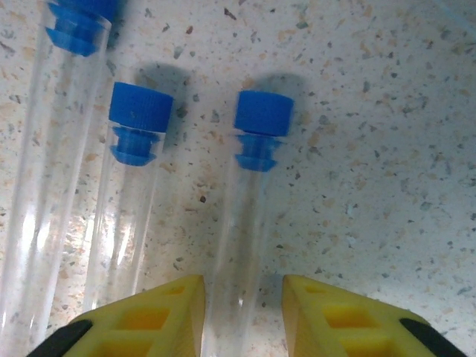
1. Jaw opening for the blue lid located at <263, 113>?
1.1 centimeters
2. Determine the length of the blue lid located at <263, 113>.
1.5 centimeters
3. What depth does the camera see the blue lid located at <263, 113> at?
7.9 centimeters
